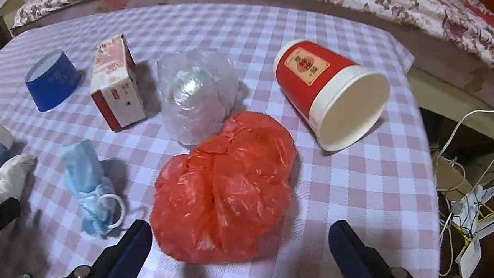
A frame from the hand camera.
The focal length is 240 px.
Toward the red paper cup, the crumpled red plastic bag at (x=225, y=188) must move in the image in this vertical direction: up.
The answer for where the blue face mask is vertically in the image relative to the carton at (x=118, y=88) is down.
To reach the red paper cup, the carton at (x=118, y=88) would have to move horizontally in the image, toward the right.
the carton at (x=118, y=88) is the destination; in depth from the camera, the crumpled red plastic bag at (x=225, y=188) goes farther
The crumpled red plastic bag at (x=225, y=188), when compared with the red paper cup in the photo, sits on the left.
